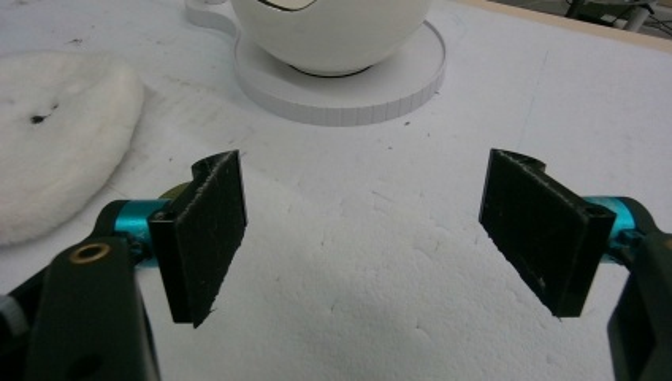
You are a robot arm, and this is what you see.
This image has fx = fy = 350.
checking depth order, the spot at pixel (622, 278) or the spot at pixel (365, 119) nearer the camera? -> The spot at pixel (622, 278)
checking depth order, the spot at pixel (27, 137) or the spot at pixel (400, 277) nearer the camera? -> The spot at pixel (400, 277)
checking depth order, the spot at pixel (270, 42) or the spot at pixel (84, 300) nearer the camera? -> The spot at pixel (84, 300)
The spot at pixel (91, 205) — depth, in centimeters? -> 18.9 cm
